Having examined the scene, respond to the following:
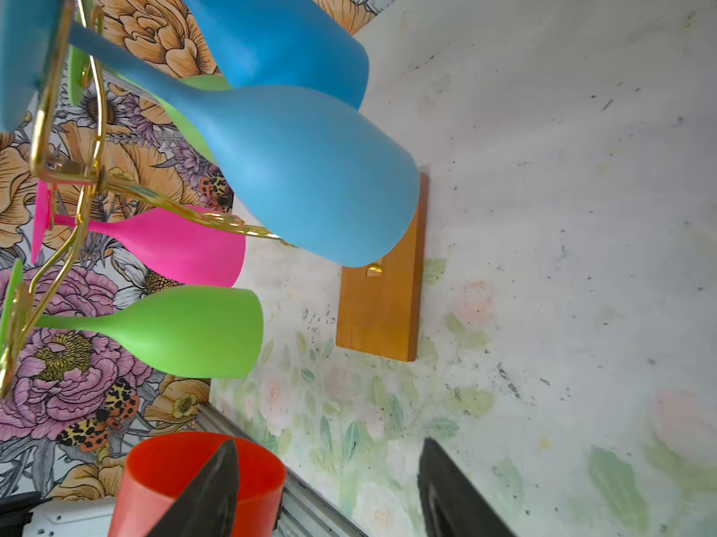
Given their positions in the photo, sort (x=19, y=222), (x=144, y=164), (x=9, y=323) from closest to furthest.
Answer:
(x=9, y=323)
(x=19, y=222)
(x=144, y=164)

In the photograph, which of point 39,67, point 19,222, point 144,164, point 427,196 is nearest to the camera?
point 39,67

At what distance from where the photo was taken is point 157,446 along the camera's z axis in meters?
0.155

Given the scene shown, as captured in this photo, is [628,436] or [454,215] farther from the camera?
[454,215]

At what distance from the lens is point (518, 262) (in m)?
0.308

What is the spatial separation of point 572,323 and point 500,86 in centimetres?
24.1

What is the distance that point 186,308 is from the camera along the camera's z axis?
230 mm

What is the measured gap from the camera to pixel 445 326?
1.134 ft

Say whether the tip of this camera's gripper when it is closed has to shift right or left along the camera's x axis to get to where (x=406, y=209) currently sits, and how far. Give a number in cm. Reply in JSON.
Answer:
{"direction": "right", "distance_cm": 3.7}

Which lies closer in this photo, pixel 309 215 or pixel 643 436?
pixel 309 215

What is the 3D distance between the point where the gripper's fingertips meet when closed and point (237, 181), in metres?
0.115

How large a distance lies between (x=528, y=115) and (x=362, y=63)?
0.192m

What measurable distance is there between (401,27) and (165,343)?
1.642ft

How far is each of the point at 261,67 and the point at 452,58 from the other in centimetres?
29.7

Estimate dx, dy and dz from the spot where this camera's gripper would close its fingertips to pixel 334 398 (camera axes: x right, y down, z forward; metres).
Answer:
(-0.027, 0.128, 0.349)

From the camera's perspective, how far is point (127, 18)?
55.1 cm

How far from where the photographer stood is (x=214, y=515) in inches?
2.62

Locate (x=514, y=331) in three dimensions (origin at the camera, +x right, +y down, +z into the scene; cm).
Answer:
(14.6, 5.7, 30.0)

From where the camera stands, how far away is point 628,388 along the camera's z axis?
0.803 feet

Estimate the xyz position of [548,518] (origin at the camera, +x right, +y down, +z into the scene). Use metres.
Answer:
(0.158, 0.196, 0.259)

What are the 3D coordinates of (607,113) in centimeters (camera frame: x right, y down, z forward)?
(20.7, -12.2, 28.4)

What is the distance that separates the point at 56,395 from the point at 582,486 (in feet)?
2.842

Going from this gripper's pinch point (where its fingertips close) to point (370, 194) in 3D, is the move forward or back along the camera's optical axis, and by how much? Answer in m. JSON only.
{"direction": "forward", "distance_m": 0.067}

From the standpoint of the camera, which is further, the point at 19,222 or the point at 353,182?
the point at 19,222

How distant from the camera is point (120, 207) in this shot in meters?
0.653

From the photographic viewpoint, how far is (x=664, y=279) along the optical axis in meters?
0.243

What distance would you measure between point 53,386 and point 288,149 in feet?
2.572
